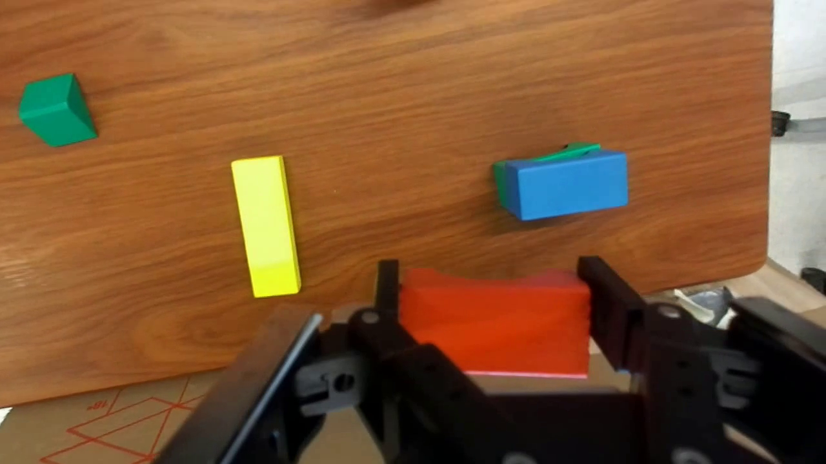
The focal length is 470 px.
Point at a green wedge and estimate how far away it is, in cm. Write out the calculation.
Position in the image: (57, 111)
Edges: (46, 79), (63, 146)
Size in the image = √((63 - 46)² + (146 - 79)²) = 69 px
Actual size ≈ 4.0 cm
Depth = focal length · actual size / size in the image = 470 · 4.0 / 69 = 27.2 cm
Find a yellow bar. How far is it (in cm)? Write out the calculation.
Position in the image: (266, 225)
Edges: (256, 157), (277, 296)
Size in the image = √((277 - 256)² + (296 - 157)²) = 141 px
Actual size ≈ 9.2 cm
Depth = focal length · actual size / size in the image = 470 · 9.2 / 141 = 30.7 cm
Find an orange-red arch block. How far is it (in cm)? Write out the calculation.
Position in the image: (497, 325)
Edges: (492, 375), (495, 279)
Size in the image = √((495 - 492)² + (375 - 279)²) = 96 px
Actual size ≈ 3.2 cm
Depth = focal length · actual size / size in the image = 470 · 3.2 / 96 = 15.7 cm
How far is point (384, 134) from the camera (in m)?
0.311
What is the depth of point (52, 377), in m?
0.342
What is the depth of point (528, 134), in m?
0.316
